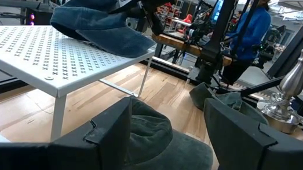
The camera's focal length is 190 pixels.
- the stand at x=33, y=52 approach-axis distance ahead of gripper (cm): 16.0
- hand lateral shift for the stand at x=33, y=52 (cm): 17.6 to the left
